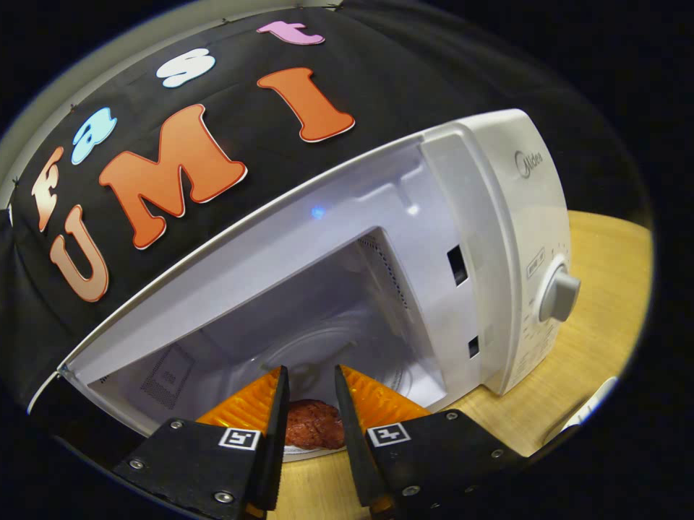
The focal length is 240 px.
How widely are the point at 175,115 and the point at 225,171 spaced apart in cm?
24.7

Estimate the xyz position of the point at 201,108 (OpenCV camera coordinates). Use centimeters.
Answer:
(-31.7, -41.8, 35.1)

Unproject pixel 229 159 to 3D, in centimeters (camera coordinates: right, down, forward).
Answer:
(-24.0, -24.9, 40.5)

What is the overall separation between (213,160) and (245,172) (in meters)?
0.08

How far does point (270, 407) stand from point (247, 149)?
1.685 feet

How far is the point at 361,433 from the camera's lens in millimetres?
64

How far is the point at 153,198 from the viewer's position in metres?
0.37

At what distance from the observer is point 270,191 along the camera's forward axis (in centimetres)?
44.6

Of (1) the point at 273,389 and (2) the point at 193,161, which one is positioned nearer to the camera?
(1) the point at 273,389

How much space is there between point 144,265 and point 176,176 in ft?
0.84

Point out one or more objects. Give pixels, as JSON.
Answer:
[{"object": "pale plate", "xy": [303, 451]}, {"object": "white microwave oven", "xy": [491, 238]}, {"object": "round knob", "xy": [558, 294]}]

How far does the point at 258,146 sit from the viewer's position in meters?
0.42

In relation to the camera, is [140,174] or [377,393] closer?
[377,393]

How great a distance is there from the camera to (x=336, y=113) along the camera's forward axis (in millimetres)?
448

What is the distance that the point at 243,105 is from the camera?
1.258 feet

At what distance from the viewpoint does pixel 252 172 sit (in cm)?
42.7

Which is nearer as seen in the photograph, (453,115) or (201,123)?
(201,123)

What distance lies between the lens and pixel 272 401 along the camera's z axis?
0.299 feet
